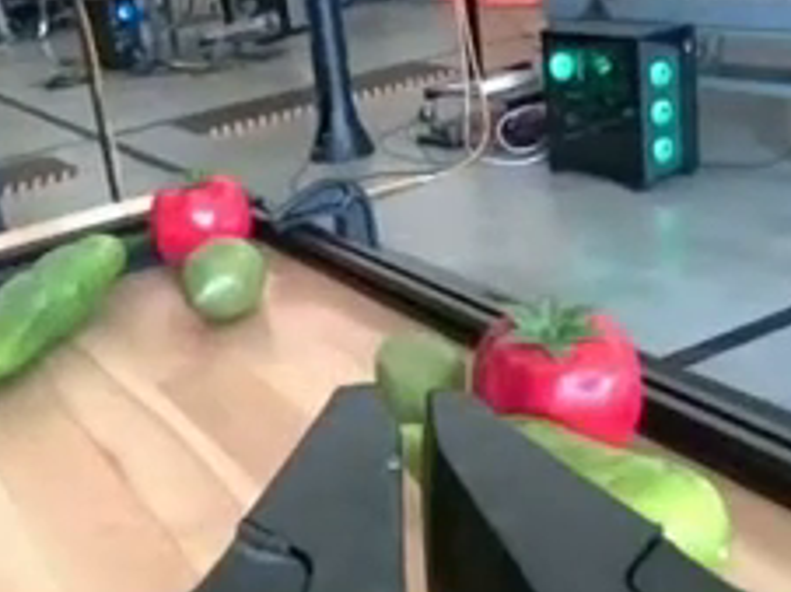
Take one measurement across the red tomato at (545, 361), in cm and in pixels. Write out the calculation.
Physical span ≈ 6.4 cm
Endpoints: (482, 344), (643, 389)
Apparent span = √((643 − 482)² + (389 − 344)²) = 167 px
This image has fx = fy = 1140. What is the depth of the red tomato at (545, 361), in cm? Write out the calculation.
Depth = focal length × physical span / apparent span = 1140 × 6.4 / 167 = 43.7 cm
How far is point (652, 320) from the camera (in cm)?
269.6
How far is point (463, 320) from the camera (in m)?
0.60
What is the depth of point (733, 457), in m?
0.44
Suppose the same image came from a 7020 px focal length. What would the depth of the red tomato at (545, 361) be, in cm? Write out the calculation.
Depth = focal length × physical span / apparent span = 7020 × 6.4 / 167 = 269.0 cm
